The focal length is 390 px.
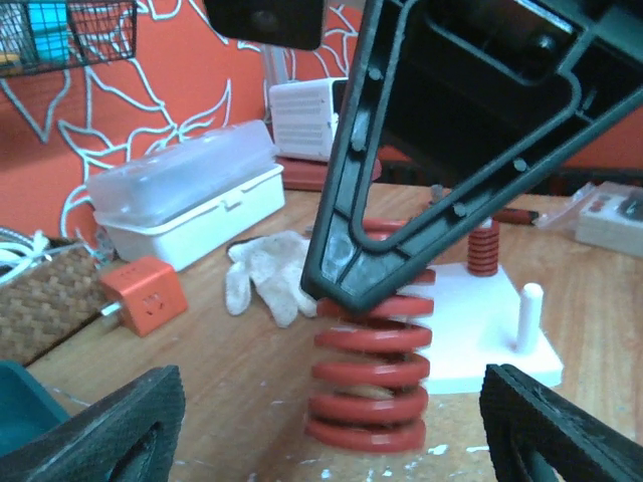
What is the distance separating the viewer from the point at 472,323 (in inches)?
13.01

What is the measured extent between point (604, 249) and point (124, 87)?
0.699 m

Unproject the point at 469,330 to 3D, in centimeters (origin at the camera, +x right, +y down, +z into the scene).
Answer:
(11.7, 7.0, 32.3)

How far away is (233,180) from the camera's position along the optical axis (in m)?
0.582

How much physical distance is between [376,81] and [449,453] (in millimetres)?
245

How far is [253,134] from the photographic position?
2.015ft

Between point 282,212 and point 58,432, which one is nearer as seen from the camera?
point 58,432

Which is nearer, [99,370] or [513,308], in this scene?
[513,308]

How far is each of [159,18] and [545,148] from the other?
73.3 cm

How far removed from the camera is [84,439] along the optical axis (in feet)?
0.199

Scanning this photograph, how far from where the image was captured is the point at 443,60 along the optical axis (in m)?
0.089

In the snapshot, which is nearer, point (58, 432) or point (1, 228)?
point (58, 432)

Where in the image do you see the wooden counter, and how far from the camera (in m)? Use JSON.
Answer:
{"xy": [201, 383], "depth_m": 0.338}

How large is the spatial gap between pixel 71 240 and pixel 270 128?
53.0 centimetres

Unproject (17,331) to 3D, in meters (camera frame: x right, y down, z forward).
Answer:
(-0.300, 0.083, 0.373)

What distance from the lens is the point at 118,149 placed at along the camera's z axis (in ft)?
2.031

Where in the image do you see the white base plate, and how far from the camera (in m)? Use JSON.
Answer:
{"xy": [472, 346], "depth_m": 0.306}

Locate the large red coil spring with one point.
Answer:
(371, 387)

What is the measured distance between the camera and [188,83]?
699 mm

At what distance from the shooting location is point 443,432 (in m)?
0.262
